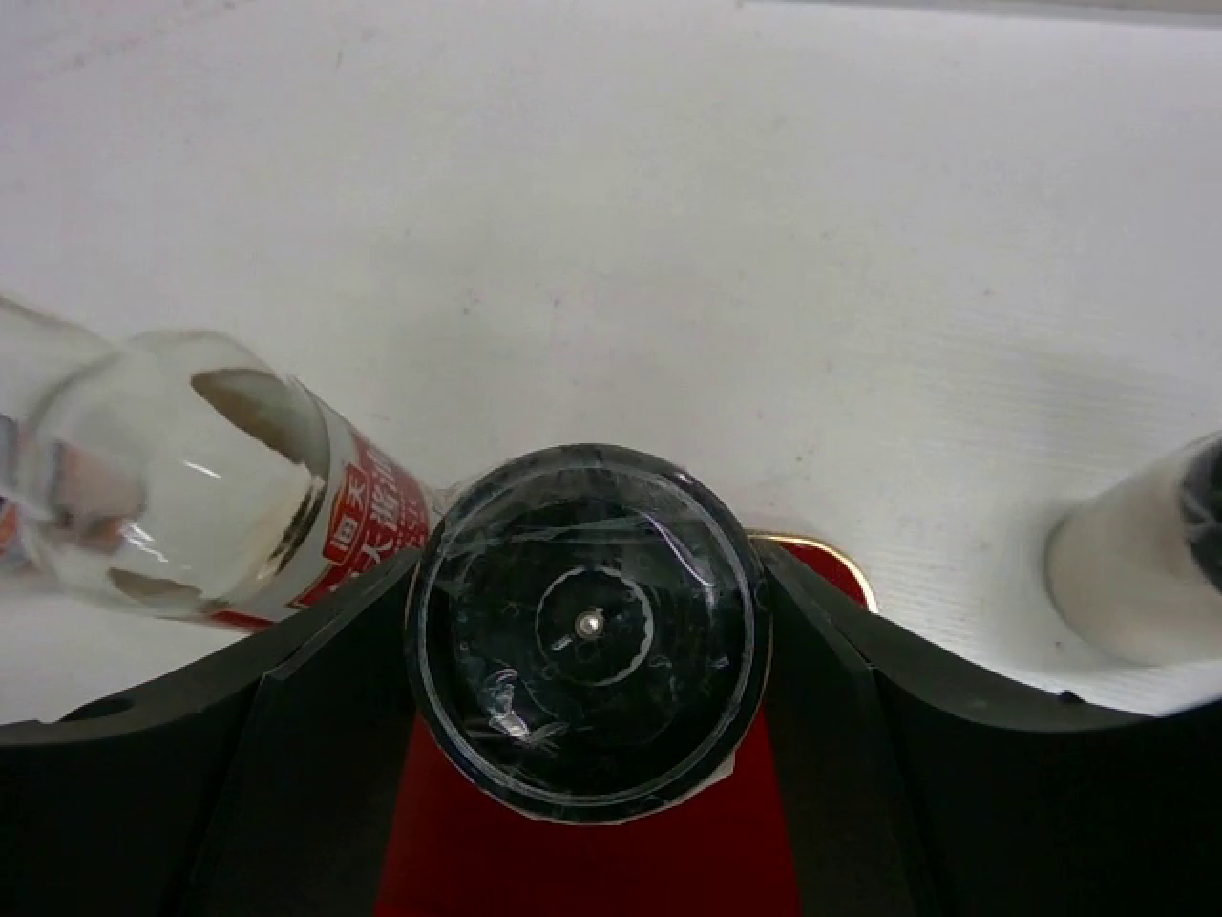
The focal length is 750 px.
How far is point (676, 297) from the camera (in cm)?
35.1
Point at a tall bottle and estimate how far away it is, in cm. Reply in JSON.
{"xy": [180, 478], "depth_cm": 14.9}
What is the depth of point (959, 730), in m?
0.059
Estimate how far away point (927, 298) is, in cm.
33.5
